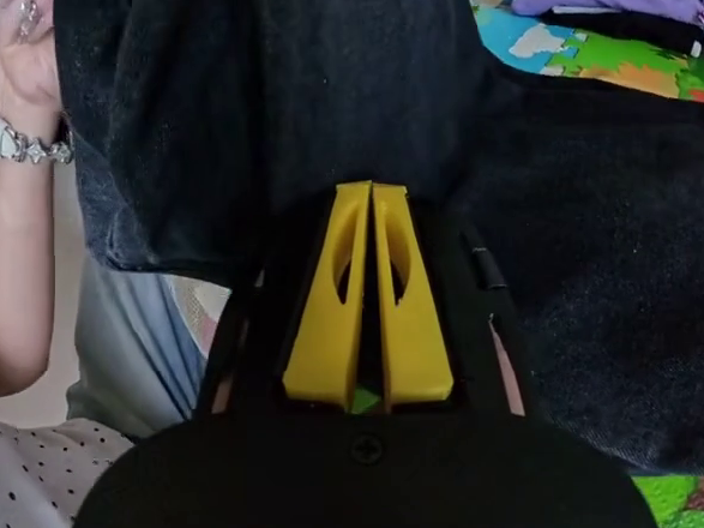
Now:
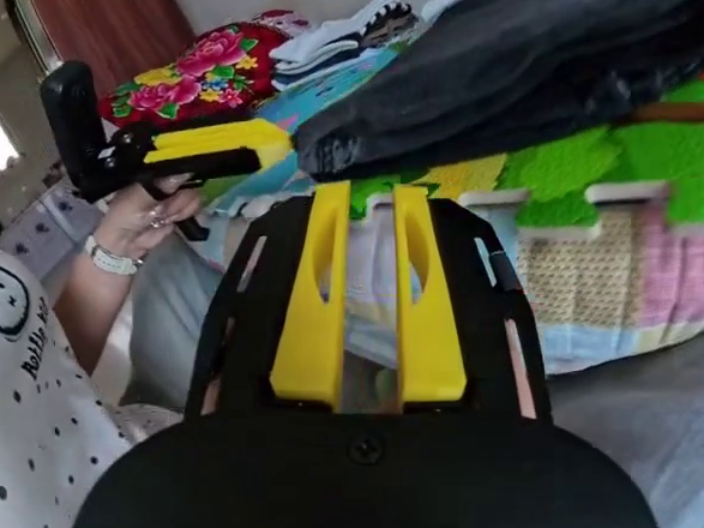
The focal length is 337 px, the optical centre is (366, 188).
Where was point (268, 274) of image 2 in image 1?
on the gripper
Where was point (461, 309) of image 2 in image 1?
on the gripper
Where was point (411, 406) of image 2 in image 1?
on the gripper
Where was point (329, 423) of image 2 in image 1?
on the gripper
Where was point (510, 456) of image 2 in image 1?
on the gripper
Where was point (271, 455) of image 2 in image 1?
on the gripper
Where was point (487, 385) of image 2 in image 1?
on the gripper
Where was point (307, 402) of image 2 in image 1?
on the gripper
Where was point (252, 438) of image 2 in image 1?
on the gripper
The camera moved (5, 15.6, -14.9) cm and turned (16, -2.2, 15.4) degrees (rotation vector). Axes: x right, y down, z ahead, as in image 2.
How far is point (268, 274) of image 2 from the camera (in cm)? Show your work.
In image 1: it moves with the camera, so can't triangulate
Estimated depth ~ 8.1 cm
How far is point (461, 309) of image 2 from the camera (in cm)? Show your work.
In image 1: it moves with the camera, so can't triangulate
Estimated depth ~ 7.3 cm
